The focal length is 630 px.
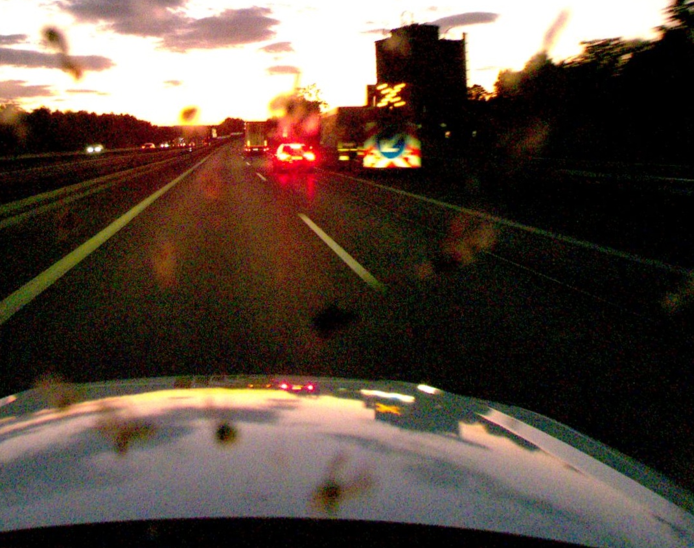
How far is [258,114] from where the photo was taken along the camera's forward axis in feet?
240

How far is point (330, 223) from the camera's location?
39.4 ft

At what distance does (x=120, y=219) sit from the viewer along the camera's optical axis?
478 inches

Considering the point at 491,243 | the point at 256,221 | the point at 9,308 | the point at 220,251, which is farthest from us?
the point at 256,221

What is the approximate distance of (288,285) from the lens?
685cm

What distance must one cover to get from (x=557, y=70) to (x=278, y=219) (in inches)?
2930

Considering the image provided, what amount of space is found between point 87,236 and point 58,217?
2.67m

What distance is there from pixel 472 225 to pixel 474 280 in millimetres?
4732

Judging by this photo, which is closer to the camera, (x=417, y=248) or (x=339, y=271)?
(x=339, y=271)

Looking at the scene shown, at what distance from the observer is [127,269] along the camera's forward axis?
7.44m

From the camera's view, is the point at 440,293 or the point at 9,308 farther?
the point at 440,293

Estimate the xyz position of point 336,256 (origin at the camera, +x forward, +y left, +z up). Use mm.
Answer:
(8534, 171, 220)

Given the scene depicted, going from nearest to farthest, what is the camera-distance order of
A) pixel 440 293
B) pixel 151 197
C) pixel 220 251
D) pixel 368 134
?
pixel 440 293 → pixel 220 251 → pixel 151 197 → pixel 368 134

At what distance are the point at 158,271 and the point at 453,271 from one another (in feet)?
11.3

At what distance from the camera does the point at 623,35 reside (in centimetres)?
6329

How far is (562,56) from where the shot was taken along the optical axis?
78.2 m

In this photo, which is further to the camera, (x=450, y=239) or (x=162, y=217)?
(x=162, y=217)

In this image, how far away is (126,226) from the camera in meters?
11.1

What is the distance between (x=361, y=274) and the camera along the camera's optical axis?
7428 mm

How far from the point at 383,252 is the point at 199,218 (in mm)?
4966

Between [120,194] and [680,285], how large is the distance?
15.0 metres

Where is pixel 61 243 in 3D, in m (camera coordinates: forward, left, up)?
(9.23, 4.41, 0.37)

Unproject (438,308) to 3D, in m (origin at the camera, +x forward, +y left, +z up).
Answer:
(6.10, -0.77, -0.28)
